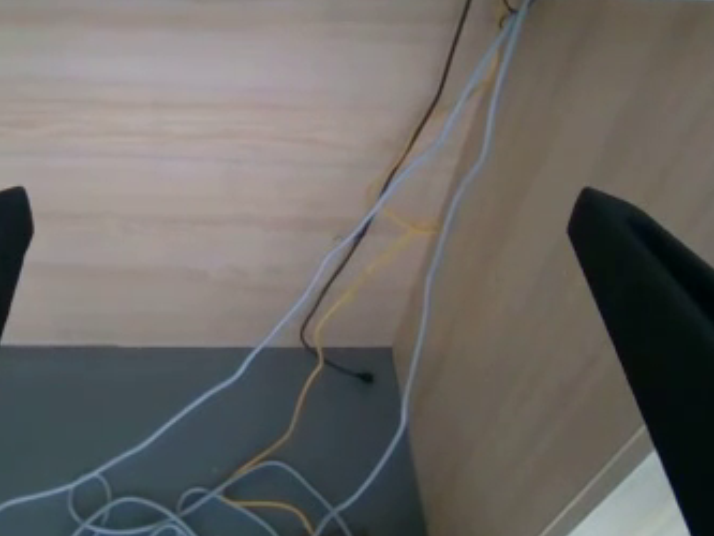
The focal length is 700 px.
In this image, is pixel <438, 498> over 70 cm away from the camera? Yep
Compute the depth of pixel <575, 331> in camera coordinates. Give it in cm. 73.1 cm
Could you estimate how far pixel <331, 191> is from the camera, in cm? 101.6 cm
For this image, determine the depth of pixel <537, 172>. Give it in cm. 80.2 cm
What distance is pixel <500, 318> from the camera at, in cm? 88.4 cm
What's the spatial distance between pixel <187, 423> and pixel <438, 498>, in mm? 399 mm
